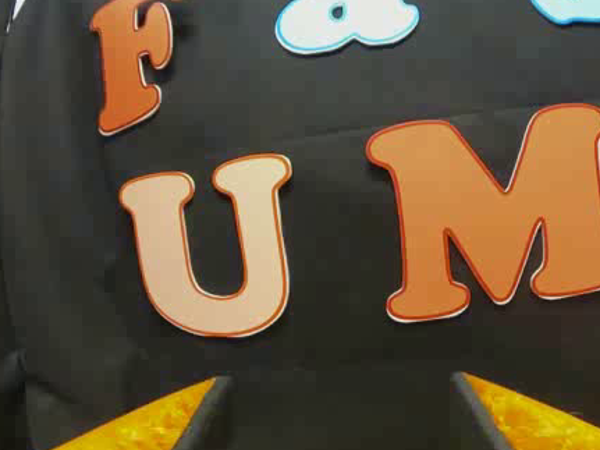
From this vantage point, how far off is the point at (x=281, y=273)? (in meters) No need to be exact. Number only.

0.67

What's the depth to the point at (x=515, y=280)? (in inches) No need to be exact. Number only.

23

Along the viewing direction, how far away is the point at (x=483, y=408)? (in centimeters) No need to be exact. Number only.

12

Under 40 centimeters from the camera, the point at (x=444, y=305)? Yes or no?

no

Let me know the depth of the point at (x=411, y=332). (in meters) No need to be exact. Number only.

0.63

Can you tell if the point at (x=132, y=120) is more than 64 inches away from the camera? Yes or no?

no

